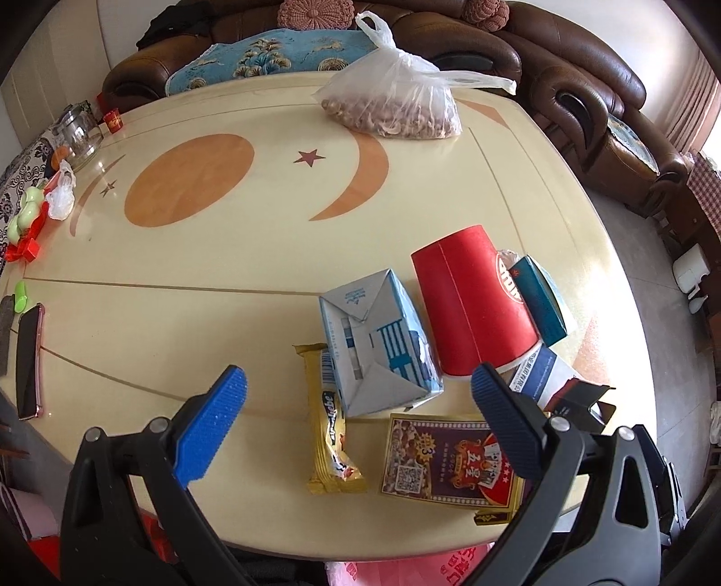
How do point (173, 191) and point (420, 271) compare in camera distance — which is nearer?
point (420, 271)

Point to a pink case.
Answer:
(28, 360)

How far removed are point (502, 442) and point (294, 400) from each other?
151 mm

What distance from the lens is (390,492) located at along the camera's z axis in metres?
0.142

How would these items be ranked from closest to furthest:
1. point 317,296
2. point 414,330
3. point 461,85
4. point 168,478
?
point 168,478, point 414,330, point 317,296, point 461,85

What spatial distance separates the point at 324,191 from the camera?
0.285 meters

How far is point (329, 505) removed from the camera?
15.2cm

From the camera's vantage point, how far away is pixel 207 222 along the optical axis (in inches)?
10.19

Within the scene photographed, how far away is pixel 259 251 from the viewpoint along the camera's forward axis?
24.5cm

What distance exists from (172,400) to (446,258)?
23.2 centimetres

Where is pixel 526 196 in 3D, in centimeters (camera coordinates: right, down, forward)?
(22.3, -12.5, 31.0)

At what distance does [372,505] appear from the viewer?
0.504ft

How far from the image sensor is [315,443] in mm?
151

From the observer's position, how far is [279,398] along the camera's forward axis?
18.7 centimetres

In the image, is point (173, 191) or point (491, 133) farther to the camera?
point (491, 133)

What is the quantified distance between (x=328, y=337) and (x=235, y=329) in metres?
0.115

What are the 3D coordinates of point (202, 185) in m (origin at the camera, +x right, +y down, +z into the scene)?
(-0.197, -0.130, 0.287)

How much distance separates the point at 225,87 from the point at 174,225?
1.458ft
